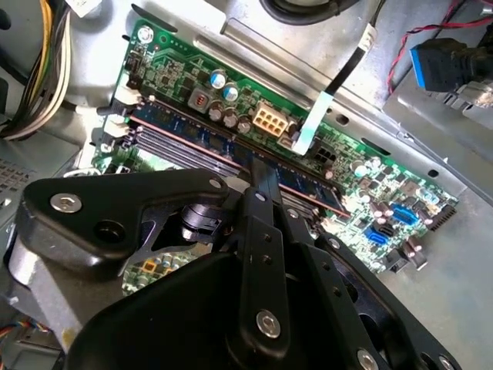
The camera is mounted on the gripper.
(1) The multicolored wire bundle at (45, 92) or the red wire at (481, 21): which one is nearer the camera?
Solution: the red wire
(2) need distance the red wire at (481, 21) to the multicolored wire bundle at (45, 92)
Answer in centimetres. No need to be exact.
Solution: 21 cm
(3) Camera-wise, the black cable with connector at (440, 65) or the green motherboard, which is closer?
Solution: the black cable with connector
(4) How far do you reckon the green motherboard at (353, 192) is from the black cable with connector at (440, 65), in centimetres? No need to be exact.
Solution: 10 cm
